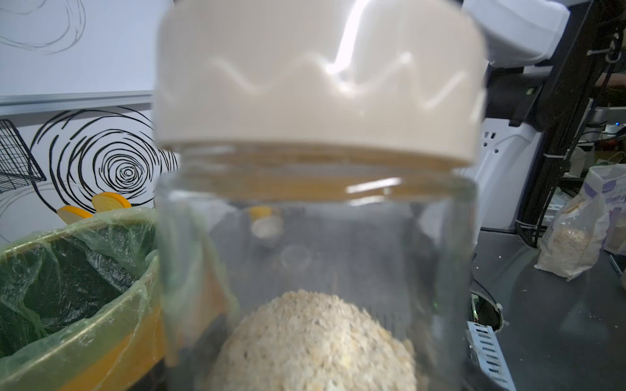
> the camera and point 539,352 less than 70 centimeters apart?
yes
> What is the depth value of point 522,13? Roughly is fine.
23 centimeters
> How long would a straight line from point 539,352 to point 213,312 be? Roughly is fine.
51 centimeters
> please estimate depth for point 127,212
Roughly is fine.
29 centimeters
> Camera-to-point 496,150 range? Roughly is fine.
32 centimeters
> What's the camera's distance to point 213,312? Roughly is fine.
26 centimeters
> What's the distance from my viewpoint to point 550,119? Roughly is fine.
28 centimeters
